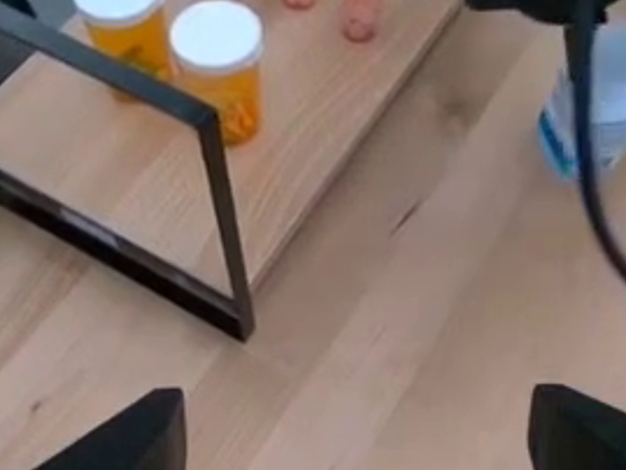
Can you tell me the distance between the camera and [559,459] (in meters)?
0.103

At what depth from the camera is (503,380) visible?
401 millimetres

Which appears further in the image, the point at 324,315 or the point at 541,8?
the point at 324,315

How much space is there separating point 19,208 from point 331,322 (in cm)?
20.2

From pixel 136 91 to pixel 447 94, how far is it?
291 millimetres

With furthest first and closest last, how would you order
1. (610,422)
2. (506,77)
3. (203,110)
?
(506,77) > (203,110) > (610,422)

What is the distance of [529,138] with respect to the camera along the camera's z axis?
1.610ft

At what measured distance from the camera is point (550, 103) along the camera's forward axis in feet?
1.583

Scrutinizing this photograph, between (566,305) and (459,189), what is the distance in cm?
9.6

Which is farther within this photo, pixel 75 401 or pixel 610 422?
pixel 75 401

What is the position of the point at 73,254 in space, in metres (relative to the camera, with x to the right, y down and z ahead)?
(-0.141, 0.012, 0.442)

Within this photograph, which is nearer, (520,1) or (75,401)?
(520,1)

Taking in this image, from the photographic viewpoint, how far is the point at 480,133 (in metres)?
0.493

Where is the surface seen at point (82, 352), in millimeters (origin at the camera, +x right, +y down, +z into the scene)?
(-126, 64, 407)

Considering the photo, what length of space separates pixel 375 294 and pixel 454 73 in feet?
0.589

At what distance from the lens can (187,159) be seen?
420mm

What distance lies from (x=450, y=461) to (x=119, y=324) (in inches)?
7.63

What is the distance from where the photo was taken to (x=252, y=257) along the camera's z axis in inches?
15.27

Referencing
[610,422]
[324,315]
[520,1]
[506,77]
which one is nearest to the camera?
[610,422]

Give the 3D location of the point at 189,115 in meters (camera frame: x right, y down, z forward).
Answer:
(-0.042, -0.040, 0.260)

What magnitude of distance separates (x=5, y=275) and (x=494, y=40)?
0.359 metres

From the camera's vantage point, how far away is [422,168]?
477mm

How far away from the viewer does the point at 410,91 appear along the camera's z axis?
51.1cm
